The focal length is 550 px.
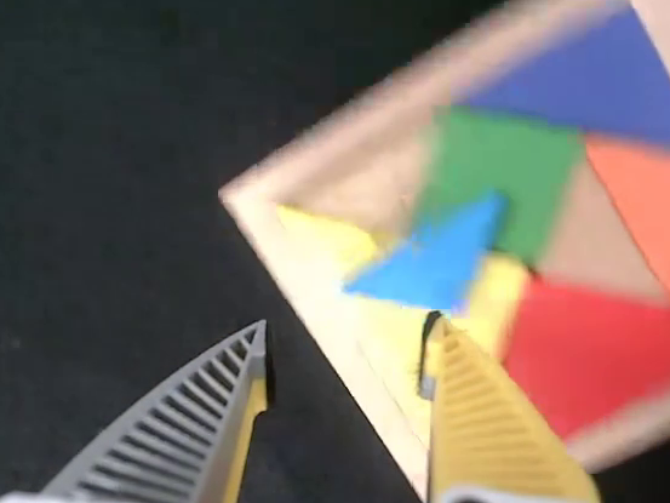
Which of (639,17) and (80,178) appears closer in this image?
(639,17)

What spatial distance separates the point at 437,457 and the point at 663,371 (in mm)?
95

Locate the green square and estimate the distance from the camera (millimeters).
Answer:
[497, 165], 145 millimeters

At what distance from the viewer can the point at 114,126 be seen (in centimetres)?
15.7

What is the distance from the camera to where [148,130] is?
0.157 metres

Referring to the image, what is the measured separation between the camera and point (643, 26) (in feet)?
0.458

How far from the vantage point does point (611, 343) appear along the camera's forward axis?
151 millimetres

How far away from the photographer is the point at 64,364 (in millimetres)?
170

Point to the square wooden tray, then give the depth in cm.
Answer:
(412, 85), 14.9 cm

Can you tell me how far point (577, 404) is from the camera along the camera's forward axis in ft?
0.506

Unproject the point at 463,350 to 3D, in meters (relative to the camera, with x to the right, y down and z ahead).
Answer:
(0.027, 0.021, 0.118)

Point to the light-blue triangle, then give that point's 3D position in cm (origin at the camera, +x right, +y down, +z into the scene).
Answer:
[436, 262], at (2.7, 0.3, 14.7)

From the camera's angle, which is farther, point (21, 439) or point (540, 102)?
point (21, 439)

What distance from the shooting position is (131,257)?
6.41 inches

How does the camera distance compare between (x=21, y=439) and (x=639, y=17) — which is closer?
(x=639, y=17)

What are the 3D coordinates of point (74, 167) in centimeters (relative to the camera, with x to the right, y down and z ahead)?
(-7.7, -2.5, 15.9)

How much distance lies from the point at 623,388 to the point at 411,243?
0.069 meters

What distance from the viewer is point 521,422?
96 mm

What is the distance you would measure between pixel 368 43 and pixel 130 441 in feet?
0.380

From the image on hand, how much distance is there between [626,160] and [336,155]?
0.074 meters
